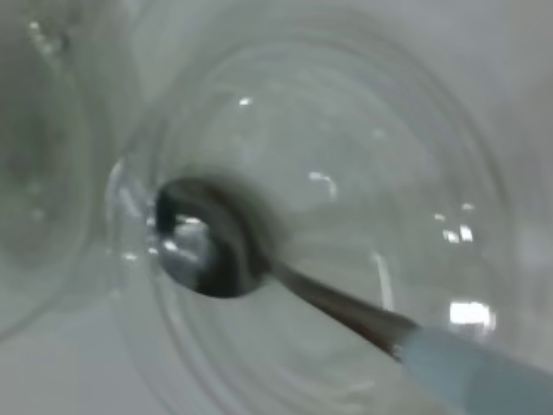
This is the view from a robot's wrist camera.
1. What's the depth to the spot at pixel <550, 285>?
Roughly 0.179 m.
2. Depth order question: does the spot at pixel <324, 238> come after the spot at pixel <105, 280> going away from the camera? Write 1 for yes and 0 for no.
0
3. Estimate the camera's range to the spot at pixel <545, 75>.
Roughly 0.172 m.
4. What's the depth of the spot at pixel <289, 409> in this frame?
Roughly 0.225 m.
